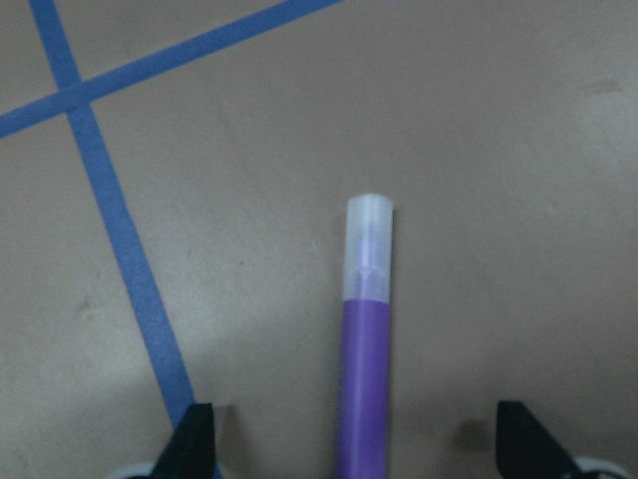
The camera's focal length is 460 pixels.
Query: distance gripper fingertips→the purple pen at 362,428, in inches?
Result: roughly 0.7 in
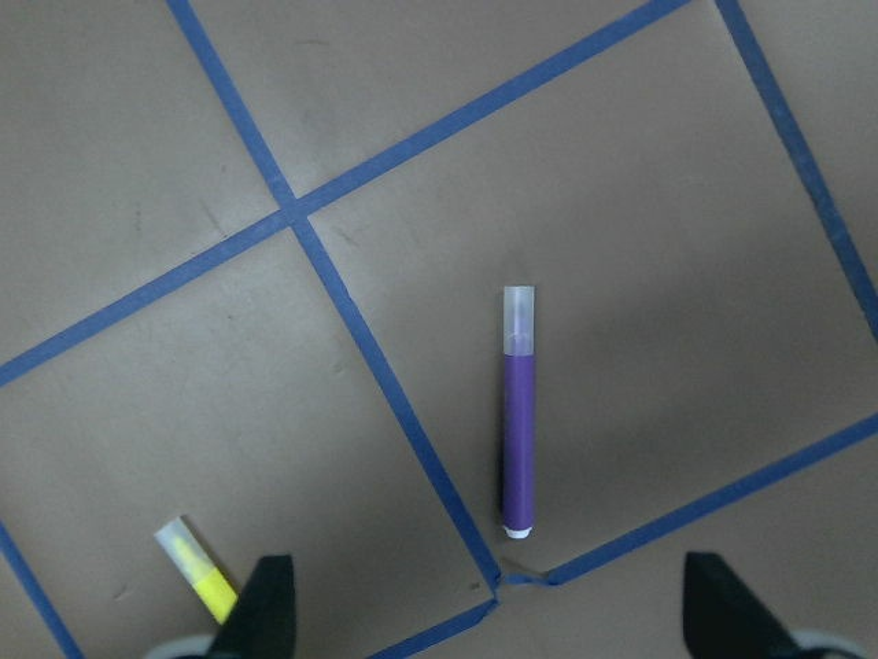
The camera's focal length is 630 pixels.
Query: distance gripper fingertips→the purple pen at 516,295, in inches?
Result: roughly 6.4 in
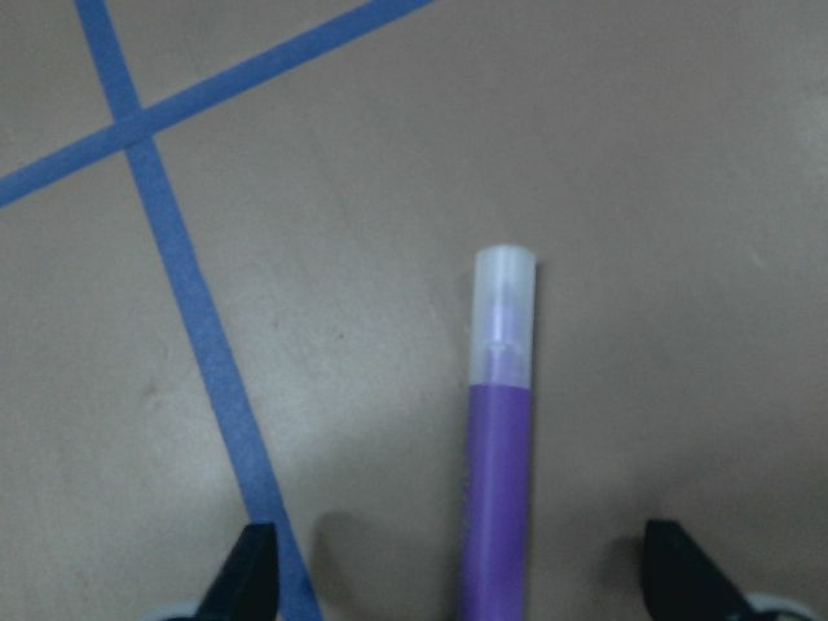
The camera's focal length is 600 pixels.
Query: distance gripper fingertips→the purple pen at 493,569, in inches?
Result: roughly 0.8 in
